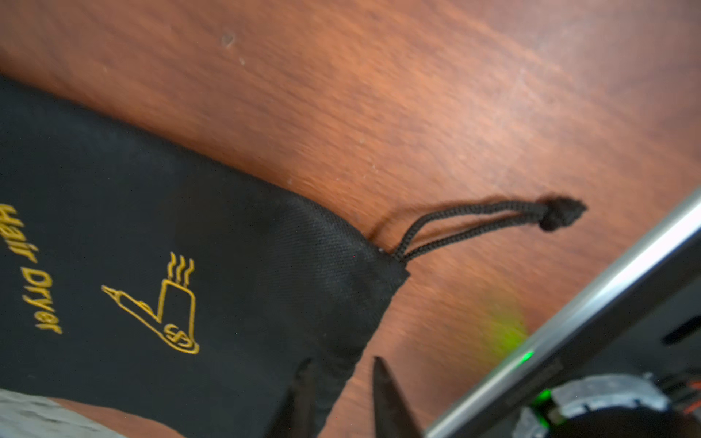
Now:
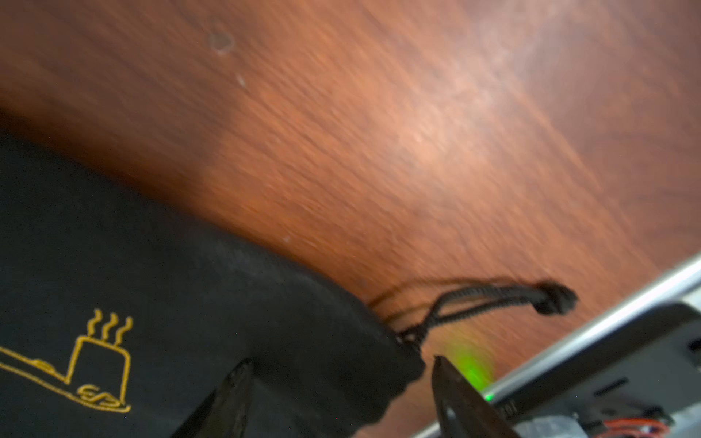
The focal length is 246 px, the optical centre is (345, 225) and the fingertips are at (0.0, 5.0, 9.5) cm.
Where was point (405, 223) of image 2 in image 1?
[381, 153]
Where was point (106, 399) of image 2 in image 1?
[182, 339]
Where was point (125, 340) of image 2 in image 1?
[190, 281]
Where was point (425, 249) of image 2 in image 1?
[406, 176]
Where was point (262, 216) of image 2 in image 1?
[269, 164]
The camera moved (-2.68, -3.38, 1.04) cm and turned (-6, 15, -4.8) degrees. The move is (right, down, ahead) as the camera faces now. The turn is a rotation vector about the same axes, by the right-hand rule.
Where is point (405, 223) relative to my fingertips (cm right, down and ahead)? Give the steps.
Same point in image 1: (381, 153)
Lens distortion: small
Without the rotation = (381, 153) rotated by (6, -15, 4.8) degrees = (324, 125)
Disparity in y = 125 − 223 = -98 px
Pixels from centre = 125 − 225 = -100 px
Depth = (focal length × move down − pixels from centre × move ahead) ÷ disparity = (246 × (-3.38) − (-100) × 1.04) ÷ (-98) = (-831.48 − (-104)) ÷ (-98) = -727.48 ÷ (-98) = 7.4 cm
Right of the camera = (x − centre x) × depth ÷ focal length = (405 − 345) × 7.4 ÷ 246 = 1.8 cm
Down from the camera = (y − centre y) × depth ÷ focal length = (223 − 225) × 7.4 ÷ 246 = -0.1 cm
Offset = (right, down, depth) − fingertips = (1.8, -0.1, 7.4) − (0.0, 5.0, 9.5) = (1.8, -5.1, -2.1) cm
Between the fingers? no
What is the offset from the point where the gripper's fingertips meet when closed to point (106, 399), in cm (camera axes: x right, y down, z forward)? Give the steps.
Same point in image 1: (182, 339)
Lens distortion: small
Without the rotation = (182, 339) rotated by (6, -15, 4.8) degrees = (67, 314)
Disparity in y = 314 − 399 = -85 px
Pixels from centre = 314 − 225 = 89 px
Depth = (focal length × move down − pixels from centre × move ahead) ÷ disparity = (246 × (-3.38) − 89 × 1.04) ÷ (-85) = (-831.48 − 92.56) ÷ (-85) = -924.04 ÷ (-85) = 10.9 cm
Right of the camera ≈ -10.6 cm
Down from the camera ≈ 7.2 cm
Offset = (right, down, depth) − fingertips = (-10.6, 7.2, 10.9) − (0.0, 5.0, 9.5) = (-10.6, 2.2, 1.4) cm
Between the fingers? no
